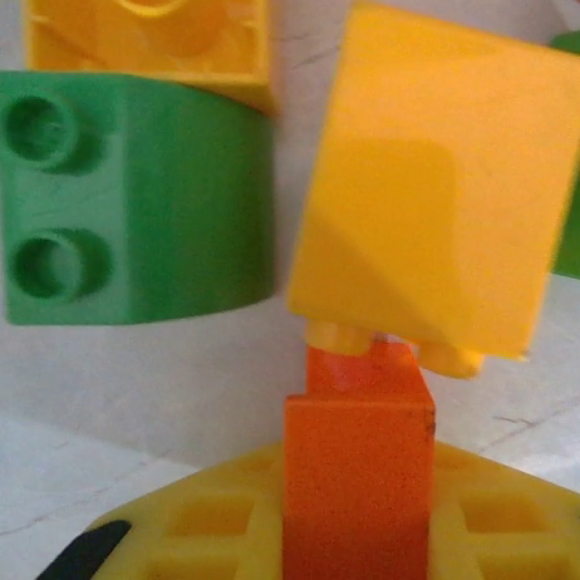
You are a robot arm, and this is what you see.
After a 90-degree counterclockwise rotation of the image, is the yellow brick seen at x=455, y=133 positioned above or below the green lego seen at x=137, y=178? above
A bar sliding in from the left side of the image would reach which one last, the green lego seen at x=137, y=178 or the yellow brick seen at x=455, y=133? the yellow brick
